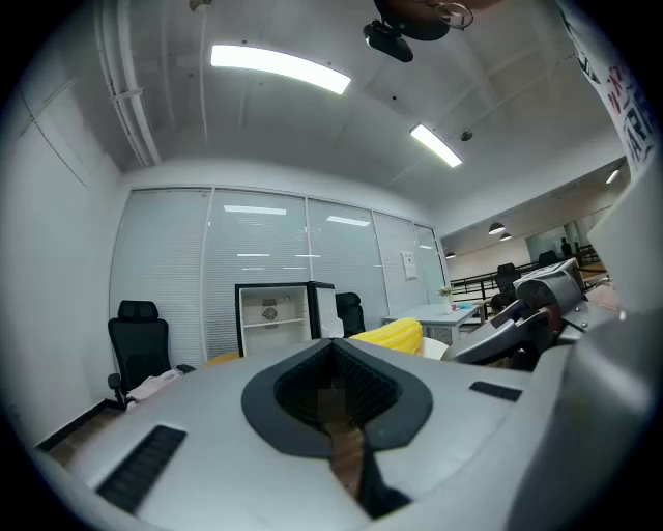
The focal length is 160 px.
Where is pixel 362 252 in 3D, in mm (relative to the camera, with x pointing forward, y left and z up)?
(2045, -404, 149)

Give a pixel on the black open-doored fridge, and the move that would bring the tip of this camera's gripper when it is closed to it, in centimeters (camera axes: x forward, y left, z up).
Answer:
[272,316], offset (82.0, 38.0, -28.4)

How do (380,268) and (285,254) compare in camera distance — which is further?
(380,268)

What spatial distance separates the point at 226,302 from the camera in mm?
1195

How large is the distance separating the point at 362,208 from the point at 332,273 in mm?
1165

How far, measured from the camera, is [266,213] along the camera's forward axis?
1.575m

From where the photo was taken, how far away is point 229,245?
1319mm

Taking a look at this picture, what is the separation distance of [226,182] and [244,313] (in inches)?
58.40

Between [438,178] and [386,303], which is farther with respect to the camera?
[438,178]

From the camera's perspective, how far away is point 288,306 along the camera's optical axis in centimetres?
100.4

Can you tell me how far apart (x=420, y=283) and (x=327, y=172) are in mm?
2392

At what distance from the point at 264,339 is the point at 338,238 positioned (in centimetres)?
141.1

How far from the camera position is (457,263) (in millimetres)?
4053

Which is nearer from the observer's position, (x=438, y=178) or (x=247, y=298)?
(x=247, y=298)

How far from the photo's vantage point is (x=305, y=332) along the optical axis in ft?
2.909

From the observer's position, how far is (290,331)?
963mm

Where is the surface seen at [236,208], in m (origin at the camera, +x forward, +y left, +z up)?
(1.430, 0.984, 0.569)

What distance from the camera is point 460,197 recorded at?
279.7cm
